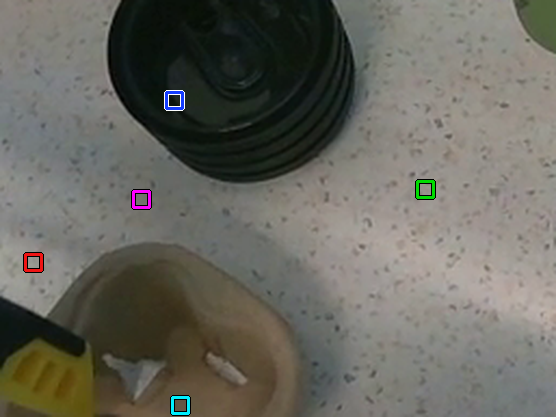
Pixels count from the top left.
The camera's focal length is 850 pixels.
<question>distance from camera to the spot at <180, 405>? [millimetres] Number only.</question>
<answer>343</answer>
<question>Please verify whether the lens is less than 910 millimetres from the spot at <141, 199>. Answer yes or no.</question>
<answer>yes</answer>
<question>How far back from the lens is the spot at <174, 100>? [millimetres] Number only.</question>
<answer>350</answer>
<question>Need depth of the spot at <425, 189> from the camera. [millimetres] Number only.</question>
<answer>347</answer>
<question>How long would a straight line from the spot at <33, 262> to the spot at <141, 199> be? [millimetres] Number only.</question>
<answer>56</answer>
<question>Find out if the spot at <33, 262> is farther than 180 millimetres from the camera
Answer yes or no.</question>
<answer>yes</answer>
